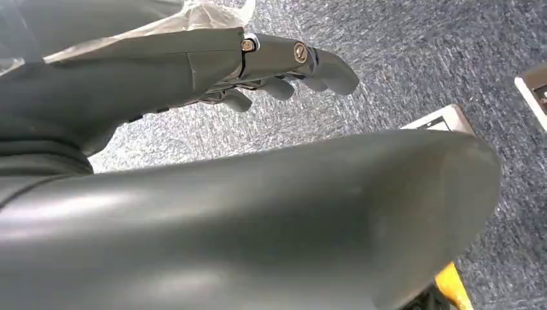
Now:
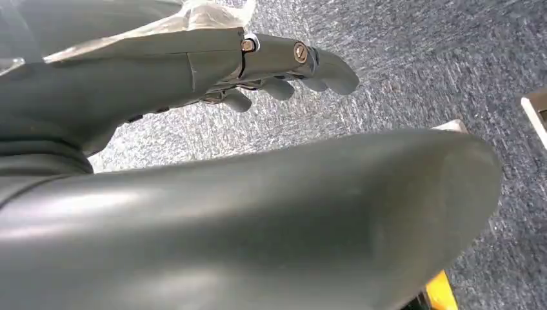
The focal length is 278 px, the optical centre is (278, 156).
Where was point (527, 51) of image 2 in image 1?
[517, 31]
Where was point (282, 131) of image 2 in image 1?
[281, 128]
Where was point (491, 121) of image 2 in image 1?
[486, 102]
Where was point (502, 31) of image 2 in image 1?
[490, 13]
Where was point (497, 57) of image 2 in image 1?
[487, 40]
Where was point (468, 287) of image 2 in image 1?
[475, 271]
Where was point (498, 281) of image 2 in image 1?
[504, 263]
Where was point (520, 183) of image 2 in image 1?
[519, 162]
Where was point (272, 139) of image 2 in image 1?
[271, 137]
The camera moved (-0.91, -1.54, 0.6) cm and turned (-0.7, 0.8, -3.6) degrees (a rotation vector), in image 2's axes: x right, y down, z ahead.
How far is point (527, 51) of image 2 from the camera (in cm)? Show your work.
Same point in image 1: (517, 31)
Lens distortion: small
Without the rotation = (517, 31) rotated by (0.7, -0.8, 3.6) degrees = (519, 43)
Shift in x = 519 - 527 = -8 px, too small to triangulate
Depth by eye ≈ 47.4 cm
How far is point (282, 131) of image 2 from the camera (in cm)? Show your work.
Same point in image 1: (281, 128)
Lens distortion: small
Without the rotation = (281, 128) rotated by (0.7, -0.8, 3.6) degrees = (279, 125)
Shift in y = 125 - 131 = -6 px, too small to triangulate
Depth by eye ≈ 65.5 cm
